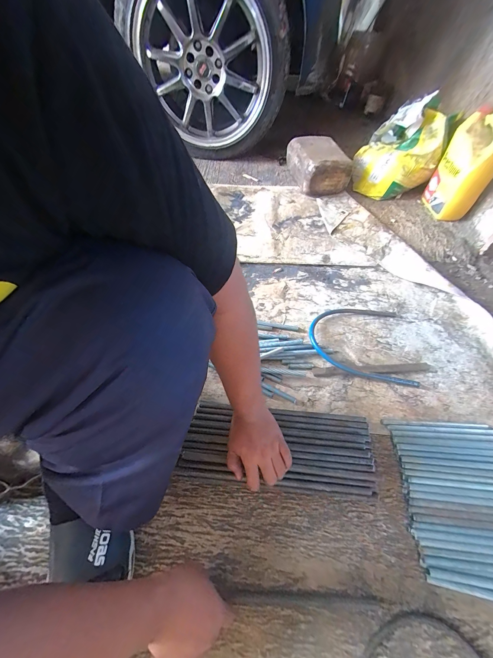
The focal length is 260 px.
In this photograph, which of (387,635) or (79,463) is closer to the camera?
(79,463)

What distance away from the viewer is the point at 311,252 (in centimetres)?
82.1

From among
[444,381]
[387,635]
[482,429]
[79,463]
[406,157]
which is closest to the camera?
[79,463]

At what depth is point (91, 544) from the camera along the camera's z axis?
0.367 m

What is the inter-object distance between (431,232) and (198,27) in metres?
1.041

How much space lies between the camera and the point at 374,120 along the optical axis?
1494mm

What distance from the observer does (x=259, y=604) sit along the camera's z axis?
1.249 feet

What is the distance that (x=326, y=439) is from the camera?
1.640 ft

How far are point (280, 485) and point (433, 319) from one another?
1.860 feet

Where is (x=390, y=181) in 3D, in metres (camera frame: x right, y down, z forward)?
(0.503, -0.515, 0.912)

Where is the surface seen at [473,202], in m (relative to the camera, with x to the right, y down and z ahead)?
(0.715, -0.398, 0.826)

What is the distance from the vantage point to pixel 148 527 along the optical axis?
435 millimetres

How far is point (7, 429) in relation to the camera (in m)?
0.178

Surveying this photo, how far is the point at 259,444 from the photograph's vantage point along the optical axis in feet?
1.395

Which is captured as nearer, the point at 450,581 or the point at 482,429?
the point at 450,581

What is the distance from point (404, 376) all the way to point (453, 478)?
0.658 feet

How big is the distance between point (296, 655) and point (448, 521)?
297mm

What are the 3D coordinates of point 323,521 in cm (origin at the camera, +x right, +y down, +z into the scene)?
(13.0, 32.5, 44.1)

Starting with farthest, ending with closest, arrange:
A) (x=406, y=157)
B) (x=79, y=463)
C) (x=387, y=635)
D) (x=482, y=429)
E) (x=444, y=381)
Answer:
(x=406, y=157)
(x=444, y=381)
(x=482, y=429)
(x=387, y=635)
(x=79, y=463)

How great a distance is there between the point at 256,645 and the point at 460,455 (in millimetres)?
447

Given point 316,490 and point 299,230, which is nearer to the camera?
point 316,490

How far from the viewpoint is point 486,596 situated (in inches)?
15.06

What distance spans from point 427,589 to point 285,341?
0.465 m
